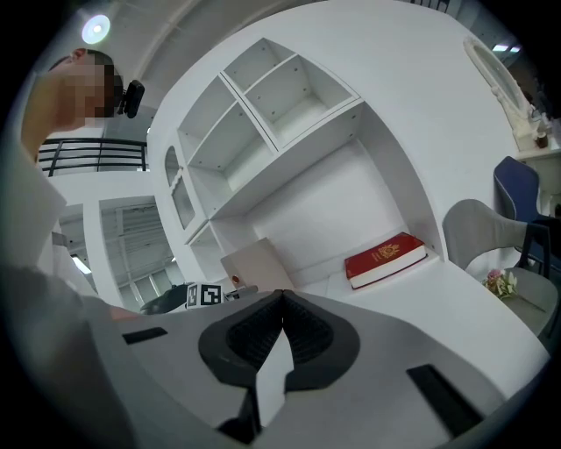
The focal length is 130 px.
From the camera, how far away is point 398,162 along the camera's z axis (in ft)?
0.941

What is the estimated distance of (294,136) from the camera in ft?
1.097

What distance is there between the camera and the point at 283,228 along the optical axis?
2.228ft

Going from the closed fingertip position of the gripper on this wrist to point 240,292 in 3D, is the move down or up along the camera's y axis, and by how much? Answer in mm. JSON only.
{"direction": "down", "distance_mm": 139}

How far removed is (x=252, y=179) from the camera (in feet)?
1.366

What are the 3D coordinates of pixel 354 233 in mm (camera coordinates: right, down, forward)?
(317, 34, 541)

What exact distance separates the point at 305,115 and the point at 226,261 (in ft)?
2.372

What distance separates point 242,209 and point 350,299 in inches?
23.57

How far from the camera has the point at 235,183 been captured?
0.740m

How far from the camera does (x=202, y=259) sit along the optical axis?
676 mm

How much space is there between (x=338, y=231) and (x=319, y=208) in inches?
5.35

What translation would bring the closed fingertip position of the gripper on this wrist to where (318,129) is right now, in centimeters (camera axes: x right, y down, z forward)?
(10.6, -32.2, 20.5)

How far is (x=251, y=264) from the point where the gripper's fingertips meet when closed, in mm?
387

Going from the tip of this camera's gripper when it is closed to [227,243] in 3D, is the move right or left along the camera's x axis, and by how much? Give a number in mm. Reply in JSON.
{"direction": "left", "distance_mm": 243}

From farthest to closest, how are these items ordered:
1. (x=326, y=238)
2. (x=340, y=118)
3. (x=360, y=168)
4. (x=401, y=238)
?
(x=326, y=238), (x=360, y=168), (x=401, y=238), (x=340, y=118)

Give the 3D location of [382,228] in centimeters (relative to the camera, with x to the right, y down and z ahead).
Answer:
(42.7, 1.0, 48.7)

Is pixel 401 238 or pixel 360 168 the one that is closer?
pixel 401 238

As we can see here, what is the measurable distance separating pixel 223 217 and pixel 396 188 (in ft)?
2.433

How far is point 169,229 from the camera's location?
123.4 cm

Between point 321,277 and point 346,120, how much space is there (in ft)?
2.135

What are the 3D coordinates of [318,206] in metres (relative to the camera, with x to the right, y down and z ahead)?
(0.163, -0.090, 0.588)

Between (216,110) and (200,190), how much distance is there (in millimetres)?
533

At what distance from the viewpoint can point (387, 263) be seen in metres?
0.335

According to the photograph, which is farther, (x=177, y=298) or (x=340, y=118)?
(x=177, y=298)

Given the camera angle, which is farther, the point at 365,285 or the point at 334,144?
the point at 334,144

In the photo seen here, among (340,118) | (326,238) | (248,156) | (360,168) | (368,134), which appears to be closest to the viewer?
(340,118)

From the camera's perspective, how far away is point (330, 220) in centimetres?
57.5
